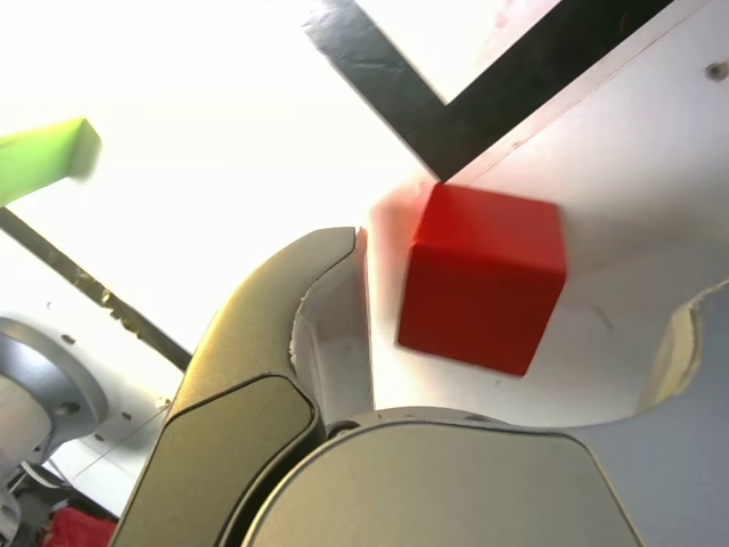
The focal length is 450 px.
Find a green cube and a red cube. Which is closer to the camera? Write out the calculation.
Green cube: pixel (41, 160), depth ~ 17.3 cm
Red cube: pixel (484, 280), depth ~ 11.5 cm
Depths: 11.5 < 17.3
Closer: red cube
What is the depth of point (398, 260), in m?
0.169
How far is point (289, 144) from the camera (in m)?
0.155
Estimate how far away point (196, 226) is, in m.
0.189
